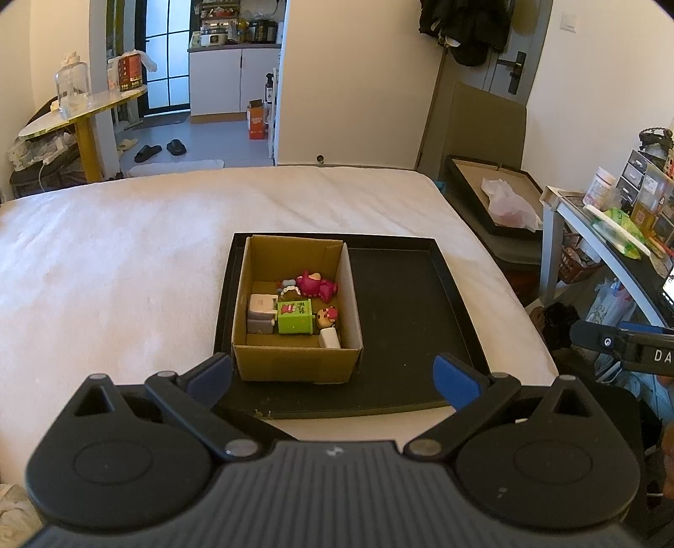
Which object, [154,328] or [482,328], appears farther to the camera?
[482,328]

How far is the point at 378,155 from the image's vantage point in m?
1.859

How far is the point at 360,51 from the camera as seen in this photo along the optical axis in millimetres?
1360

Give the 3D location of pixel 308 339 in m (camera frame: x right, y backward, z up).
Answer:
(-0.036, -0.444, -0.083)

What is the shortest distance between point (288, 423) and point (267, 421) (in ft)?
0.091

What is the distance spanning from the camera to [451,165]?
0.931 meters

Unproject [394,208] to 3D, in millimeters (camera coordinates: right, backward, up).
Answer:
(157, -783, 188)

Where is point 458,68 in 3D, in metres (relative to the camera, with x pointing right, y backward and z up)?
(0.677, -1.317, 1.155)

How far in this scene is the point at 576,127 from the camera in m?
0.742

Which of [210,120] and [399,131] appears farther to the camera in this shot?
[210,120]

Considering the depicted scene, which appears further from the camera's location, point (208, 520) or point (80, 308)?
point (80, 308)

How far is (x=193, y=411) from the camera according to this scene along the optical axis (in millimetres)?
70

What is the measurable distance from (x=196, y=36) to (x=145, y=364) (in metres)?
2.996

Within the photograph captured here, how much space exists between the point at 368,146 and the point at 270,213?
4.407 ft

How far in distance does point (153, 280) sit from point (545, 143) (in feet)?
4.288

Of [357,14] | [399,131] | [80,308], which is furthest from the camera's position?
[399,131]

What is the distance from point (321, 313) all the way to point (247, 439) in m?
0.395

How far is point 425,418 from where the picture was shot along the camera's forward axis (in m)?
0.393

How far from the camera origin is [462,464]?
0.052 meters

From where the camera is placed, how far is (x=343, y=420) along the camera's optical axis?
1.250 feet

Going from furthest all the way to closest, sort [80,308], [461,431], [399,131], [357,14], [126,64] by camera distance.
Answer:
[399,131] → [357,14] → [126,64] → [80,308] → [461,431]

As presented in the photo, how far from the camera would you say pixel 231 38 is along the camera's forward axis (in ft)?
6.689

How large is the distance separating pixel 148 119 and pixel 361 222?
310.4 cm
